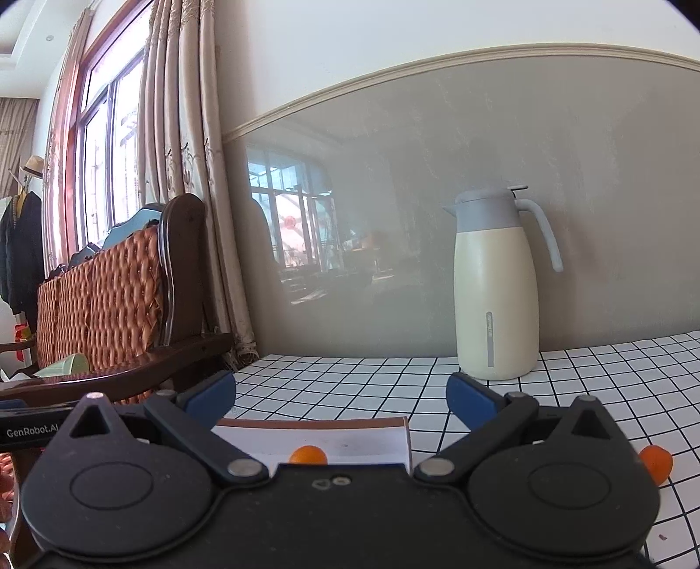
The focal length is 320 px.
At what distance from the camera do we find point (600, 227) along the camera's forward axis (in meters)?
0.43

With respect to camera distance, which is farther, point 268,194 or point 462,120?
point 268,194

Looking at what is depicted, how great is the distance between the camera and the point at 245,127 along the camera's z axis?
70.0 centimetres

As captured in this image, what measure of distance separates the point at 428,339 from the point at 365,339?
12.8 cm

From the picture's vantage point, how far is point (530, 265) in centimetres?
41.3

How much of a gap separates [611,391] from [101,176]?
2241 millimetres

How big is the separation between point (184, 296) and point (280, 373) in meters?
0.28

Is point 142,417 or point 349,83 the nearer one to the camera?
point 142,417

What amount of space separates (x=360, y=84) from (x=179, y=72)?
0.54 m

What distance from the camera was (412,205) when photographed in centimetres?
57.4

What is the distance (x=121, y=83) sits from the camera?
3.742 ft

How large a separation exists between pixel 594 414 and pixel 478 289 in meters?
0.38

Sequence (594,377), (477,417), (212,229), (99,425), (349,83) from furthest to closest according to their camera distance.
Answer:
(212,229)
(349,83)
(594,377)
(477,417)
(99,425)

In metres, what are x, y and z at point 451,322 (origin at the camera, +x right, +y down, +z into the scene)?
(0.198, 0.047, 0.576)

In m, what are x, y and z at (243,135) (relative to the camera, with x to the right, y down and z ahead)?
(-0.244, -0.397, 0.707)

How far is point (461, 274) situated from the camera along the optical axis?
44.8 cm

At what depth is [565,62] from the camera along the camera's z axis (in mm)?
384

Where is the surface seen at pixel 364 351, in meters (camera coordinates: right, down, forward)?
(0.043, 0.111, 0.661)

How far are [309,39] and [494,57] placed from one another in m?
0.44

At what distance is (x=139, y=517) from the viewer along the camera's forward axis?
37 millimetres

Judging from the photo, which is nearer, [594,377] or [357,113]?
[594,377]

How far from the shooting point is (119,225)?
0.82 m

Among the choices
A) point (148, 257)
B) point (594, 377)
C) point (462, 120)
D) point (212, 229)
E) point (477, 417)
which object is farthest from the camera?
point (212, 229)
